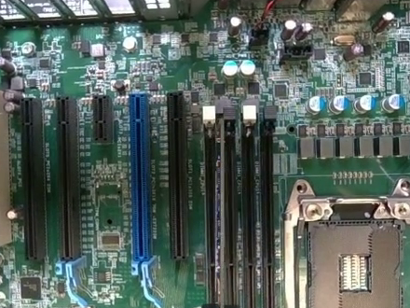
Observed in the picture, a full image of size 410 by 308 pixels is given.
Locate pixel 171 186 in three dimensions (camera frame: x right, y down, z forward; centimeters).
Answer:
(-1.9, 1.8, 20.2)

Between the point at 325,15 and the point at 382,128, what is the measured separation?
7.0cm

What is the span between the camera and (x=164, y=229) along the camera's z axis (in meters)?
0.20

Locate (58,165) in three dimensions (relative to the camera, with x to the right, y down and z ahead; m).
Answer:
(-0.084, 0.007, 0.206)

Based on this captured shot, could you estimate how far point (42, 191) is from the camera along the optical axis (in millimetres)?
203

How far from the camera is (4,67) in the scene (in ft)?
0.66

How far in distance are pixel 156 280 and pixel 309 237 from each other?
0.09m

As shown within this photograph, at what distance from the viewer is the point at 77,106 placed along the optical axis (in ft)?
0.68

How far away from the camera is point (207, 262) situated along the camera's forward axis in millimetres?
201

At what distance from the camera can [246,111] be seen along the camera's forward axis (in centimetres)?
18.8

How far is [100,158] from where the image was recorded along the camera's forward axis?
0.680 feet

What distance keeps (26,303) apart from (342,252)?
182mm

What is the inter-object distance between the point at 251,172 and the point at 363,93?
7.5 centimetres

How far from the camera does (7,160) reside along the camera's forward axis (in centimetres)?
20.4

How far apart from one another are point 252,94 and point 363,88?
61 mm

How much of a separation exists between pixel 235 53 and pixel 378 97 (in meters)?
0.08

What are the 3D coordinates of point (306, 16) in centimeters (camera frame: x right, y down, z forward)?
(5.6, -7.5, 20.8)

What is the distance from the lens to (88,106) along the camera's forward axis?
0.21 meters
